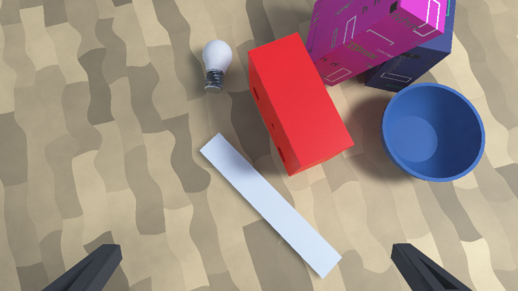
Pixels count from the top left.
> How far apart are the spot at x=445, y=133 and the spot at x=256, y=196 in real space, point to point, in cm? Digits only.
18.1
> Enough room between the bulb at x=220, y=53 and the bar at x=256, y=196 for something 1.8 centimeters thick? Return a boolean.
true
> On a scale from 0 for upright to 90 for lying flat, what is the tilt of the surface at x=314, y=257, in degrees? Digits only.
90
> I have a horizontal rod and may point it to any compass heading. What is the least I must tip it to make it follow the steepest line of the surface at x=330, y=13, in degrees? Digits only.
68
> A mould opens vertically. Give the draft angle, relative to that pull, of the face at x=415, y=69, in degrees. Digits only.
0
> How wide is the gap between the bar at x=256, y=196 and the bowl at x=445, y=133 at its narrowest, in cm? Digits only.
8.6
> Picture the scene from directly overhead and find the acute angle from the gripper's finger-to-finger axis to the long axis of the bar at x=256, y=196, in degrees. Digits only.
45
